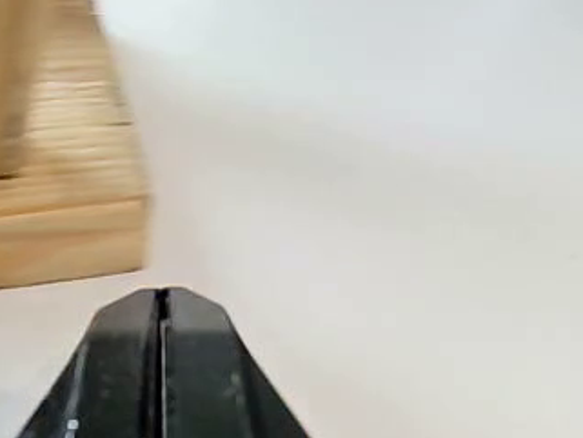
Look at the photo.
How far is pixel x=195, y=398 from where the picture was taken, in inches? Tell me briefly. Pixel x=195, y=398 appears at a camera distance of 2.6 in.
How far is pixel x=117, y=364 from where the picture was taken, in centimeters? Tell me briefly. Pixel x=117, y=364 is at a depth of 7.0 cm.
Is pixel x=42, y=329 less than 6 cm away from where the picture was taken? no
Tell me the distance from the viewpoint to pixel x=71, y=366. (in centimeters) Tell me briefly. The distance between the lens and pixel x=71, y=366 is 6.9 cm.
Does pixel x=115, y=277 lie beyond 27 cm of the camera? no
